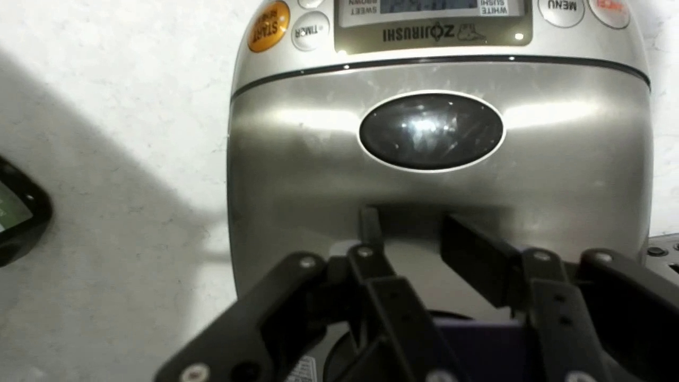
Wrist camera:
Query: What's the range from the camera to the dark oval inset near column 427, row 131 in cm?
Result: 16.1
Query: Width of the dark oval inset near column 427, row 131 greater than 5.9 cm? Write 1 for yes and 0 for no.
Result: 0
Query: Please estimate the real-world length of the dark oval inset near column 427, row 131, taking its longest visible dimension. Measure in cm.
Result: 5.8
